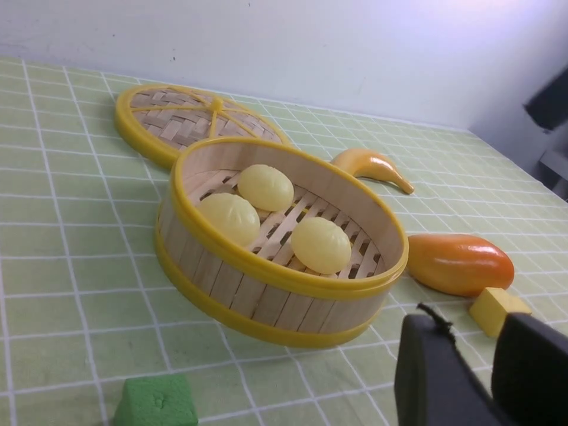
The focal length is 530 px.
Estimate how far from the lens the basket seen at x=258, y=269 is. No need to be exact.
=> Close to 0.37 m.
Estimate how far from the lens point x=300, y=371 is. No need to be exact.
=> Close to 0.39 m.
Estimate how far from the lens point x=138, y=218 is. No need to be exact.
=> Close to 0.47 m.
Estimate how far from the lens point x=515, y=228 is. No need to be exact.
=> Close to 0.81 m.
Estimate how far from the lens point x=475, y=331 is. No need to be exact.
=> Close to 0.52 m.
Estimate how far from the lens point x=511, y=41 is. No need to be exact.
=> Close to 1.05 m.
